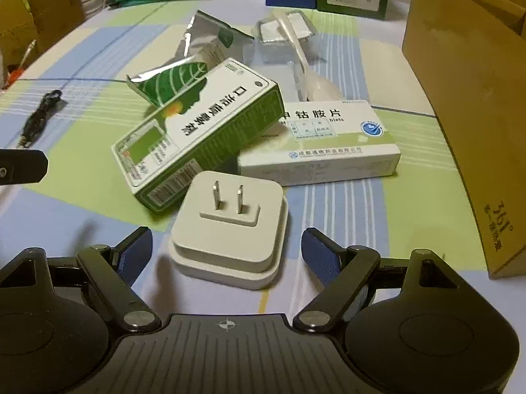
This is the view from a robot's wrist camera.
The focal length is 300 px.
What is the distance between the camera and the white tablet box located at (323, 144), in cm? Roughly 20.2 centimetres.
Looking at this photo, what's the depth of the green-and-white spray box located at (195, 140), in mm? 179 millimetres from the camera.
